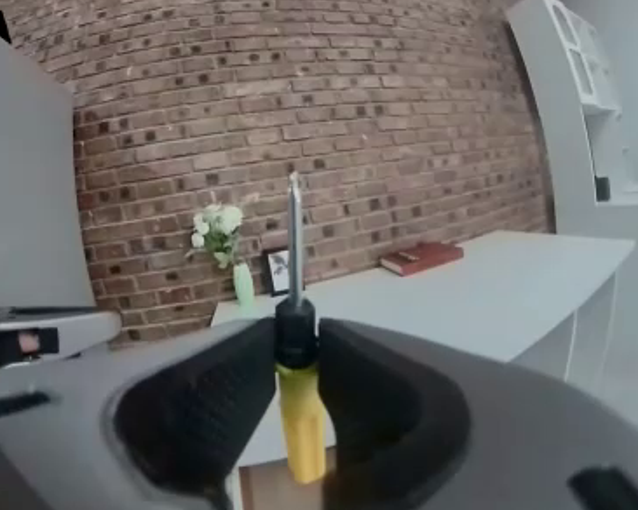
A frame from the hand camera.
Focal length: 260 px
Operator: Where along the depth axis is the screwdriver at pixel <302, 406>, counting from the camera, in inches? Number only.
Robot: 4.9
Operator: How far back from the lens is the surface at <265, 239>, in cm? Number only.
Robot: 84.6
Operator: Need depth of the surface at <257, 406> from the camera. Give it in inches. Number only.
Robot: 4.3
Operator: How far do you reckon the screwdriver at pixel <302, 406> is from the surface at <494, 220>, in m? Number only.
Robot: 1.324
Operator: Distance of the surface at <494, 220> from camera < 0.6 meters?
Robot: No.
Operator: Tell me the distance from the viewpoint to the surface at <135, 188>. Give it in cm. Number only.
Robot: 70.1
